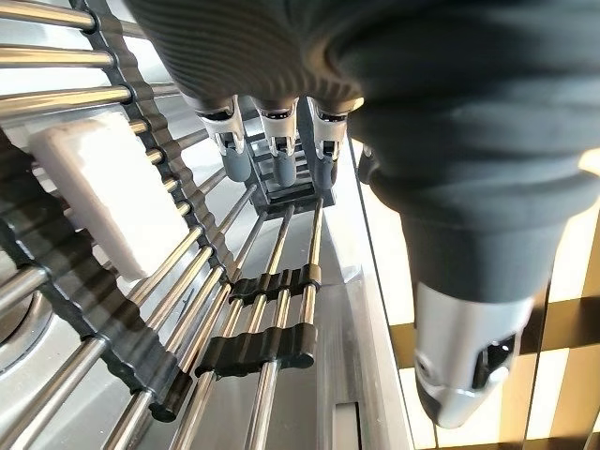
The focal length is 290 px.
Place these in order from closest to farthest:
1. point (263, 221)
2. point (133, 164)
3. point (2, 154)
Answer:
point (2, 154), point (133, 164), point (263, 221)

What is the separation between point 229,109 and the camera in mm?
132

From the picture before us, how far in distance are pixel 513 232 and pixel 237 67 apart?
78 mm

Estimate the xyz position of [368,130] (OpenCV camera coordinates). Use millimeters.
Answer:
(13, -23, 60)

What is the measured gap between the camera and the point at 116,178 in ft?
0.51

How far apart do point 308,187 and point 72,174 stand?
0.28 m

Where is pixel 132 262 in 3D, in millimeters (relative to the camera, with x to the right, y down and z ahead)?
(-93, 11, 157)

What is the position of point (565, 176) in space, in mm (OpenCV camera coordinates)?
(46, -12, 52)

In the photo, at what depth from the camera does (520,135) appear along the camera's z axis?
0.05 meters

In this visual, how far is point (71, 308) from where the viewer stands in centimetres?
13.4

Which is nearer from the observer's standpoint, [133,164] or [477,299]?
[477,299]

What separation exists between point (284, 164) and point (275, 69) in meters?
0.11

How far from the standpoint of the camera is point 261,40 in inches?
2.72

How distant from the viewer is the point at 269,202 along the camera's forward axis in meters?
0.39

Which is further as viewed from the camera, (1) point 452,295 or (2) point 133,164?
(2) point 133,164

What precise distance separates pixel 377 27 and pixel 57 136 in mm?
146

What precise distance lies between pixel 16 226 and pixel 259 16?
5.01 inches

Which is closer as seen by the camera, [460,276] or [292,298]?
[460,276]

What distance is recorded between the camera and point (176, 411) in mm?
177

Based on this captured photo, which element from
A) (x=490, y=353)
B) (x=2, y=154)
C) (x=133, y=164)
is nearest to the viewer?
(x=490, y=353)

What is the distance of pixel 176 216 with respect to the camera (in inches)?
7.71

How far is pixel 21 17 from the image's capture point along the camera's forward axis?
14.0 centimetres

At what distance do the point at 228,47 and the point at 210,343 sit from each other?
0.18 meters
